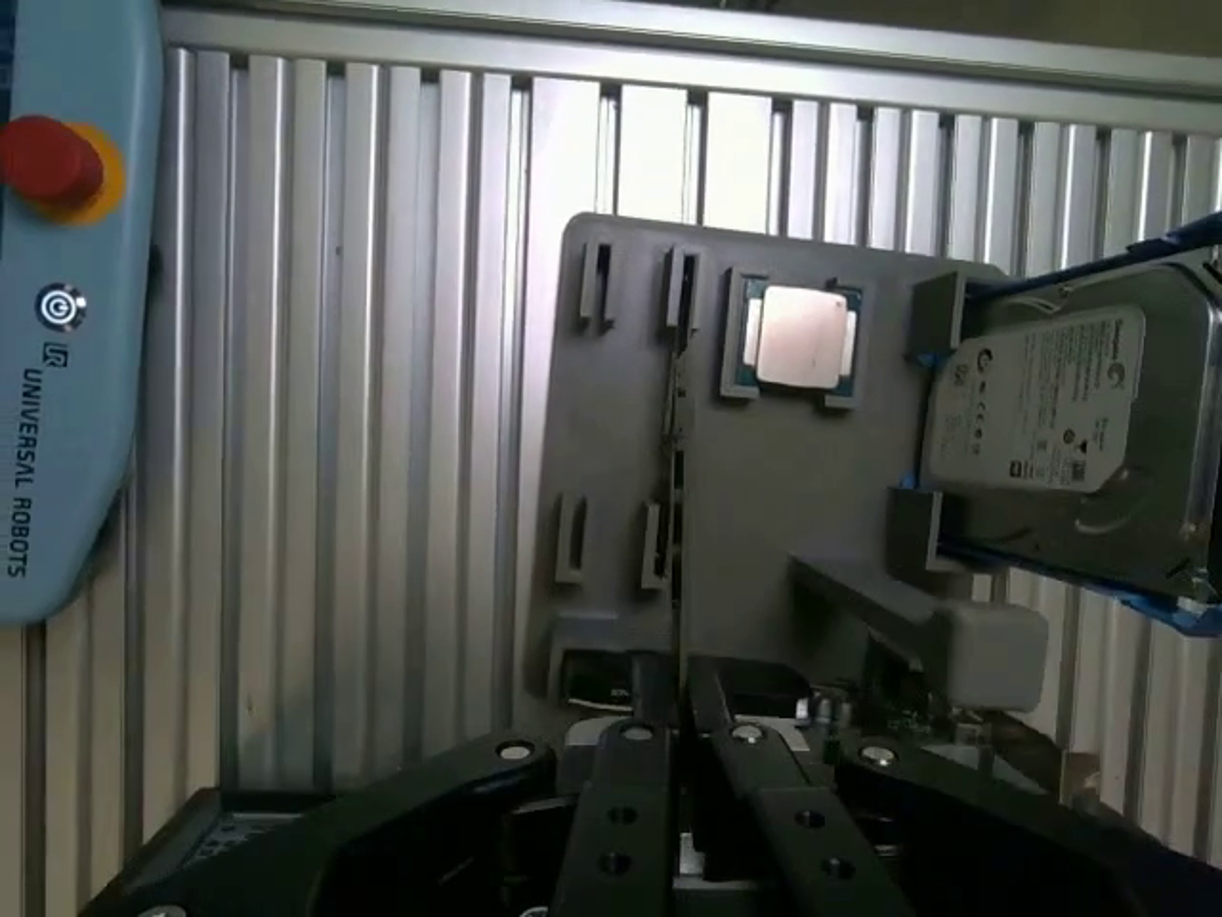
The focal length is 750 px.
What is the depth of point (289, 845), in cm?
8.1
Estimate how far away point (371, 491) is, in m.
0.330
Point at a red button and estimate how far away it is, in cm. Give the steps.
Position in the image: (48, 163)
Endpoints: (51, 119), (51, 203)
Size in the image = 203 - 119 = 84 px
Physical size ≈ 2.9 cm
Depth = focal length * physical size / size in the image = 750 * 2.9 / 84 = 25.9 cm
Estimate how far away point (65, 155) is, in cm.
26.0
